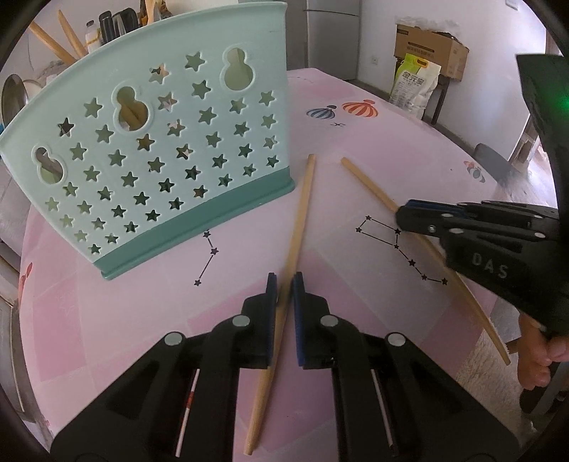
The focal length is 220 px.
- which nearer the mint-green utensil holder located at [149, 149] vs the spot at pixel [299, 333]: spot at pixel [299, 333]
- proximity winner the white sack located at [414, 85] vs the wooden chopstick located at [302, 213]: wooden chopstick
- the spot at pixel [470, 284] depth value (millimetres): 126
- distance from the wooden chopstick located at [302, 213] to the mint-green utensil holder located at [149, 149] (millimetres): 121
- the spot at pixel [130, 177] range from camera (millimetres): 107
- depth of the spot at pixel [200, 243] (millimetres): 164
- depth of the spot at pixel [338, 250] (millimetres): 155
- distance camera to the spot at pixel [329, 330] (millimetres): 72
